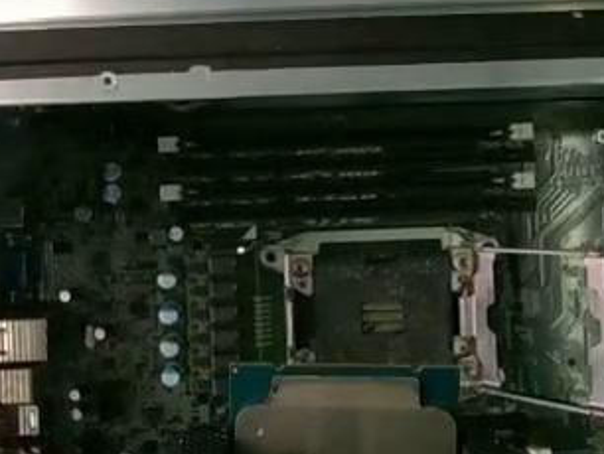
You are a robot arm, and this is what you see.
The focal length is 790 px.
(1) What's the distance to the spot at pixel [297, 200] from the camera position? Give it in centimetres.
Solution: Approximately 34.0 cm
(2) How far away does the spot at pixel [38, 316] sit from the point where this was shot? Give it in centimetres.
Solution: Approximately 32.2 cm
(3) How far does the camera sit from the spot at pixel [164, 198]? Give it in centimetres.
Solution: Approximately 32.2 cm
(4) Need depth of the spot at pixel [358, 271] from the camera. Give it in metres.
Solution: Approximately 0.341 m
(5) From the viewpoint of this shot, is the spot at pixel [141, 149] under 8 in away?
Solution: No
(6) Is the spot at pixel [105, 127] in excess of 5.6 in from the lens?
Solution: Yes
